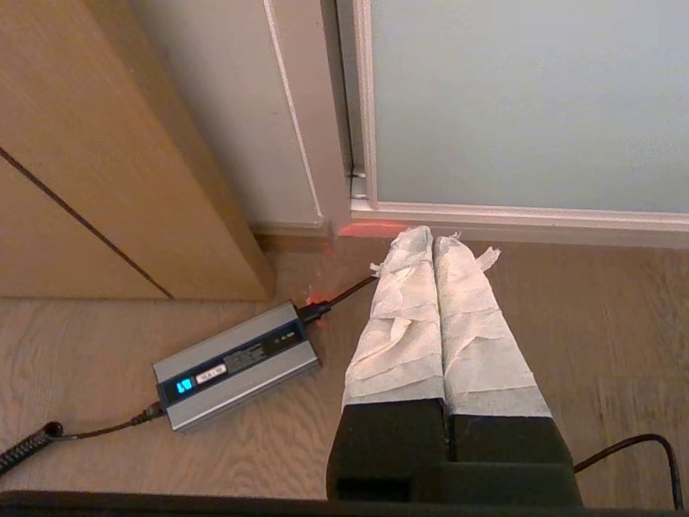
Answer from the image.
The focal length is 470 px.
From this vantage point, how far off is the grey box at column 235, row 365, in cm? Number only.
69.0
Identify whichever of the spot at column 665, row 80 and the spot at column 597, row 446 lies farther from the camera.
spot at column 597, row 446
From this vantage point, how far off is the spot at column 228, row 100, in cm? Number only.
53.4
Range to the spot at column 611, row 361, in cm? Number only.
70.0
